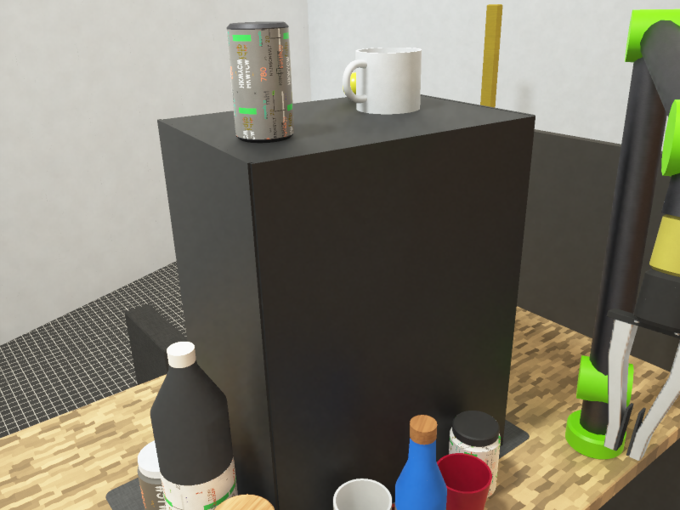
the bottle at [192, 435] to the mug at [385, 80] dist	496 mm
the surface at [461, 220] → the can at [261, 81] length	300 mm
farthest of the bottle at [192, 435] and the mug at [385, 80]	the mug
